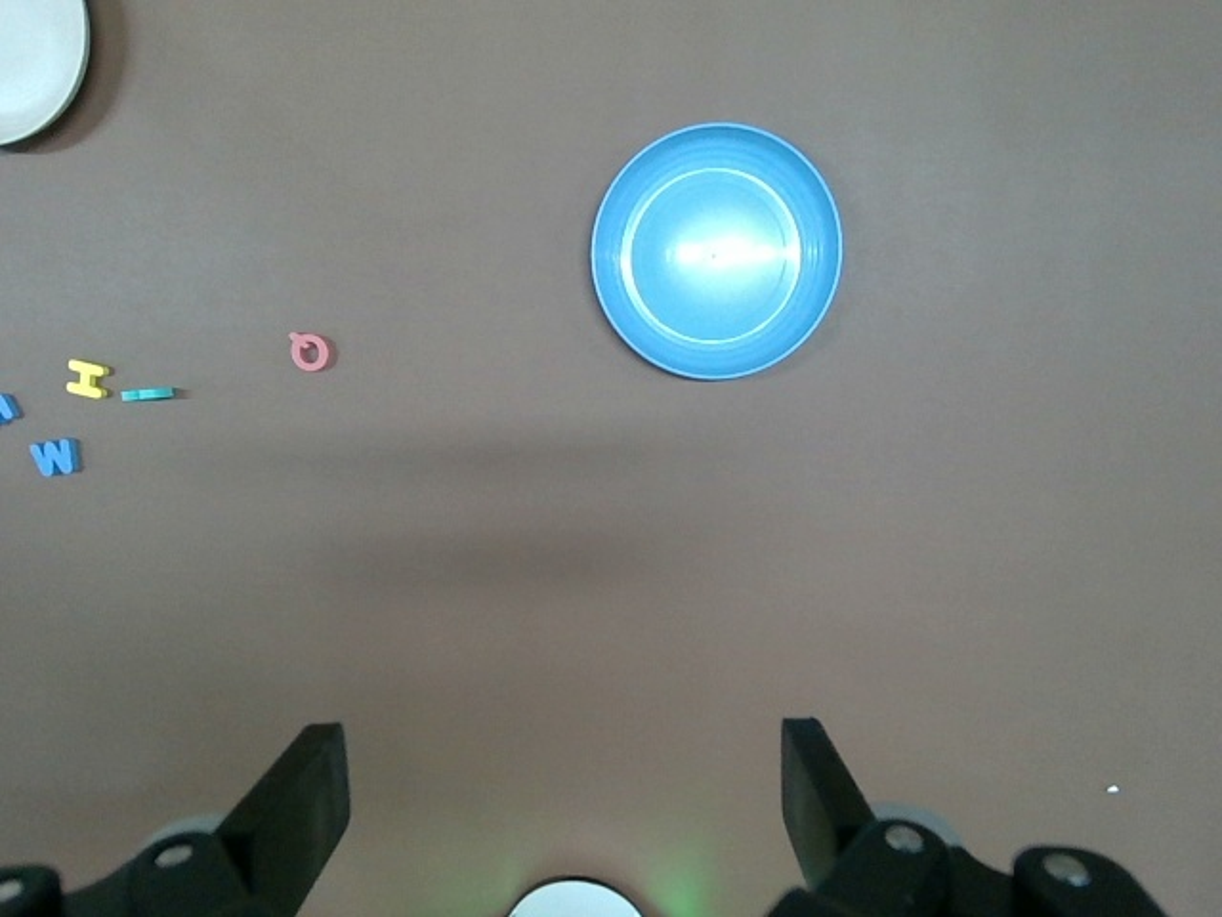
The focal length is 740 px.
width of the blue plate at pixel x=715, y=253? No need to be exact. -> 0.20 meters.
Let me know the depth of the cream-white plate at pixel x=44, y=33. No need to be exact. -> 0.60 meters.
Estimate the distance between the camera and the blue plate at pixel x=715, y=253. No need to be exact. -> 0.60 meters.
